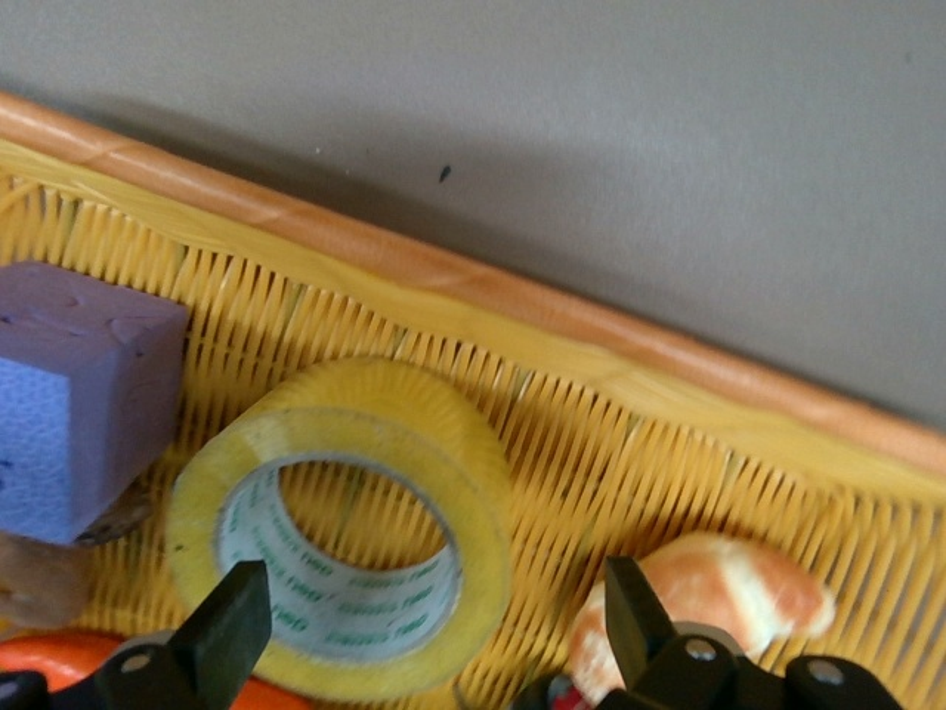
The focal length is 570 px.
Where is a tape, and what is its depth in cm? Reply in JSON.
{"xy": [359, 635], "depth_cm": 20.6}
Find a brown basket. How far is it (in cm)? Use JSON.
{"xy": [645, 437], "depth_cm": 20.8}
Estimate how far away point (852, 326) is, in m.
0.199
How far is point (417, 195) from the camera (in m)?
0.199
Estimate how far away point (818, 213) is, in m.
0.190
